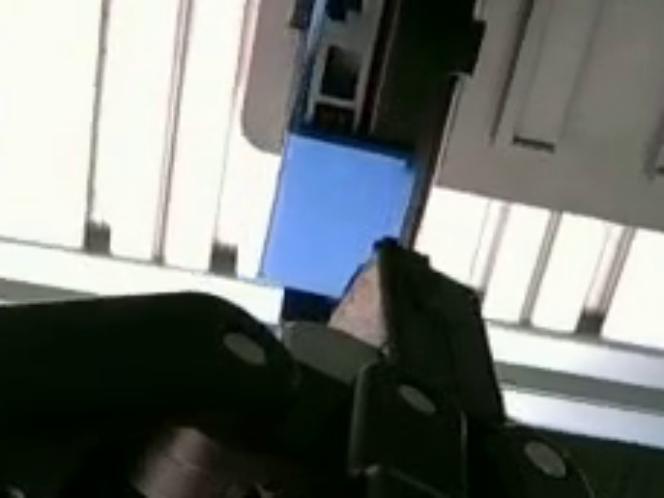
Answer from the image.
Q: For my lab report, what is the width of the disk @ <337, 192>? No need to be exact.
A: approximately 21 millimetres
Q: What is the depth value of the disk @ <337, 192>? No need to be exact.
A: approximately 181 millimetres
